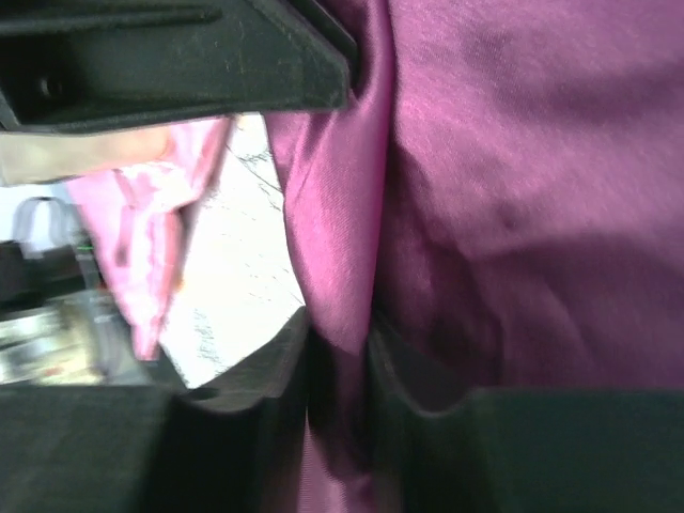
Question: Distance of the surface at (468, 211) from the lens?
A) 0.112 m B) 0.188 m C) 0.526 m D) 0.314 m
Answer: A) 0.112 m

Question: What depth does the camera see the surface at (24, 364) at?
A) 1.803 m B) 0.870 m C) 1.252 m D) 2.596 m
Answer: B) 0.870 m

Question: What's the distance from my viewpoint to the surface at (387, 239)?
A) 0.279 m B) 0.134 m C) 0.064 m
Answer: B) 0.134 m

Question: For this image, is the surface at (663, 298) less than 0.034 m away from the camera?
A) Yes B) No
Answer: B) No

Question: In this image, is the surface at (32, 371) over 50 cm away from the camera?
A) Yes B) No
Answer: A) Yes

